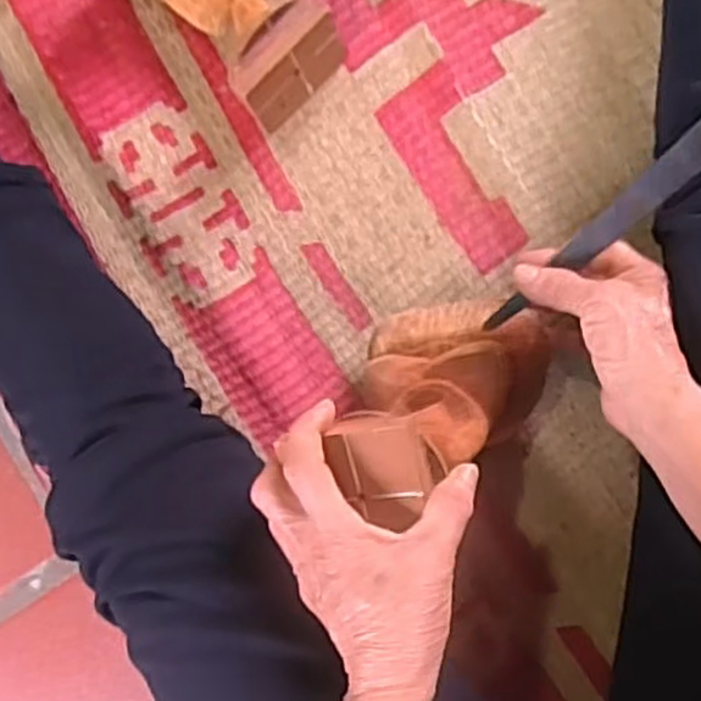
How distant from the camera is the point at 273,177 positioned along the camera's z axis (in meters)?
0.638

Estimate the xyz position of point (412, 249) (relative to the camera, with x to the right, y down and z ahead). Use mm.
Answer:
(45, -69, 619)

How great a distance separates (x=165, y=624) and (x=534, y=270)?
0.289 meters

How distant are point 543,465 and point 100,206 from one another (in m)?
0.366

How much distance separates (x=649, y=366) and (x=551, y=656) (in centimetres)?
24.4

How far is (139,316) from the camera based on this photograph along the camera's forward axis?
605 mm

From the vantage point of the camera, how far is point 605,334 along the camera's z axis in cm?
45.9

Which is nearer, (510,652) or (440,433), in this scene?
(440,433)

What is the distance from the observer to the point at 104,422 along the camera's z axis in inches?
20.03

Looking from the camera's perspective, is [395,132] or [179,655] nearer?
[179,655]

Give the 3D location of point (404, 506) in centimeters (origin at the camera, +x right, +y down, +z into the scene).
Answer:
(2.7, 8.0, 42.7)

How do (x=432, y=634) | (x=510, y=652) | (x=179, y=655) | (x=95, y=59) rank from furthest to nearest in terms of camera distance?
(x=95, y=59) → (x=510, y=652) → (x=179, y=655) → (x=432, y=634)

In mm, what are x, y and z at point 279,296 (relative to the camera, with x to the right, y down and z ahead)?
(-49, -36, 629)

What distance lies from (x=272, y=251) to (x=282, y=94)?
0.342 ft

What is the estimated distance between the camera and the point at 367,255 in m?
0.622

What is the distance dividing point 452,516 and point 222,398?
25.5 cm

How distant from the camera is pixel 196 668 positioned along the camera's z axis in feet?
1.532

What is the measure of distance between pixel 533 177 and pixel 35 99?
360 millimetres

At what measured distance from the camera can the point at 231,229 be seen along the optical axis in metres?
0.636

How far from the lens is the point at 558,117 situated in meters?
0.609

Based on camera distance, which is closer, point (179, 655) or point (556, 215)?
point (179, 655)

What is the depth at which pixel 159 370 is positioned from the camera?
57.3 centimetres

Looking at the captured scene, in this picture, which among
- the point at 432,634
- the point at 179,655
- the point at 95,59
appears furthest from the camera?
the point at 95,59
